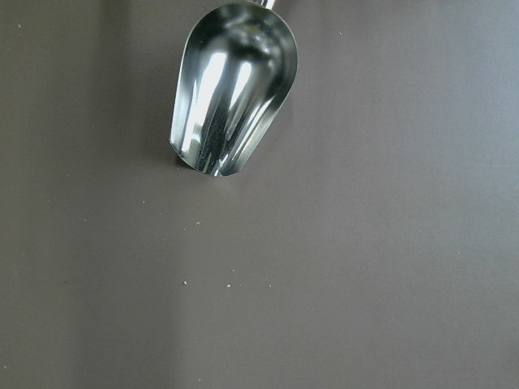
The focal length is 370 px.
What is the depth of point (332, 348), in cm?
34.5
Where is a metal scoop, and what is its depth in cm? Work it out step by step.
Location: (230, 88)
Opposite edges: (179, 75), (286, 96)
Size in the image = √((286 − 179)² + (96 − 75)²) = 109 px
Actual size ≈ 9.3 cm
Distance from the camera = focal length × actual size ÷ size in the image = 370 × 9.3 ÷ 109 = 31.6 cm
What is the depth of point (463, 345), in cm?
35.3
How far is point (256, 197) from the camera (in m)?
0.349
